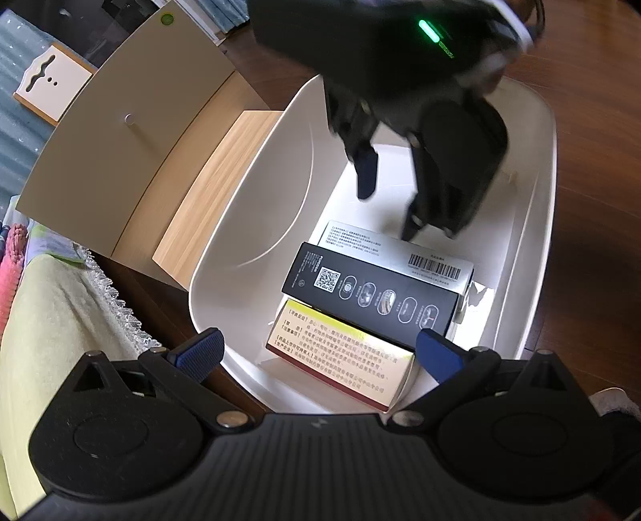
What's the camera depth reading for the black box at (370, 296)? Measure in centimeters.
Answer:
~19.8 centimeters
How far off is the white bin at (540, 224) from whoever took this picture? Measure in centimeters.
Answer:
~15.3 centimeters
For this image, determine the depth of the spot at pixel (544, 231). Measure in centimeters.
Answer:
~13.8 centimeters
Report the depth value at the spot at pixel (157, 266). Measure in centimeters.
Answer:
~47.4 centimeters
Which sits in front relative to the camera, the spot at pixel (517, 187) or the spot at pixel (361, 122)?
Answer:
the spot at pixel (361, 122)
